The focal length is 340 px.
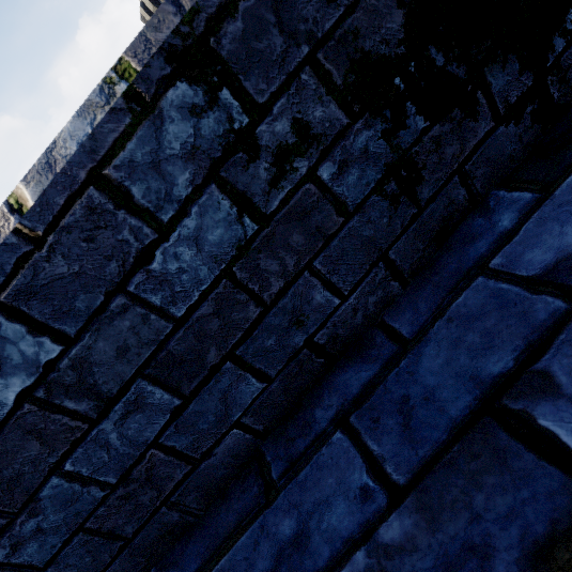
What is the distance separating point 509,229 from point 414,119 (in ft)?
1.47

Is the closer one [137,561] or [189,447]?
[189,447]

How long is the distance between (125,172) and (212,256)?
28 centimetres

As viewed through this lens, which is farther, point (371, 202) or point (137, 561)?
point (137, 561)

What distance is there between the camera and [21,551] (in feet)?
3.39

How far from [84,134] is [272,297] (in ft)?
1.97

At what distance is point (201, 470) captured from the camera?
1165mm

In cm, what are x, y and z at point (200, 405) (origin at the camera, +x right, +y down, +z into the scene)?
(-27, 38, 108)

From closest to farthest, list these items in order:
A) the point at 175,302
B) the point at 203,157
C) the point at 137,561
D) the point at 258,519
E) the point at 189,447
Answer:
the point at 203,157, the point at 175,302, the point at 258,519, the point at 189,447, the point at 137,561

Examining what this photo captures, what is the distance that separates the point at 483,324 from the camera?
0.91 meters

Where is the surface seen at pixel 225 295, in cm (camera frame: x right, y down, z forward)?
(-17, 3, 99)

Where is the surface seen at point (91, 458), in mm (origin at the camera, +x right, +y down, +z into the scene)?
(-582, 517, 1011)

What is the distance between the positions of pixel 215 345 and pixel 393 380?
0.55 meters

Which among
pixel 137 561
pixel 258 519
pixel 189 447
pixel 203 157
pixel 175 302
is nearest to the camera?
pixel 203 157

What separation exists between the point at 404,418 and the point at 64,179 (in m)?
1.01

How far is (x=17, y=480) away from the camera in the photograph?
37.6 inches

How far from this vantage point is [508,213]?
1.08 metres

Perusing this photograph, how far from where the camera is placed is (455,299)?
1013mm

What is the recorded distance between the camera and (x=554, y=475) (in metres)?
0.64

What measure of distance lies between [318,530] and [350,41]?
1270 mm

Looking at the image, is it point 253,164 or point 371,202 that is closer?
point 253,164

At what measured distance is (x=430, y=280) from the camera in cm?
115

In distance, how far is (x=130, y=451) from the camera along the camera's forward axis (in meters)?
1.05
